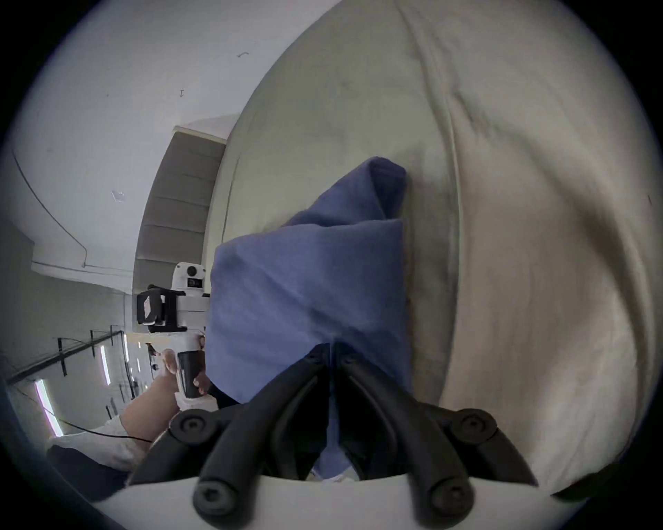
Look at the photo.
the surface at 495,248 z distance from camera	6.3 centimetres
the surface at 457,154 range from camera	7.5 centimetres
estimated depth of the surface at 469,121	6.8 centimetres
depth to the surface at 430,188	8.7 centimetres
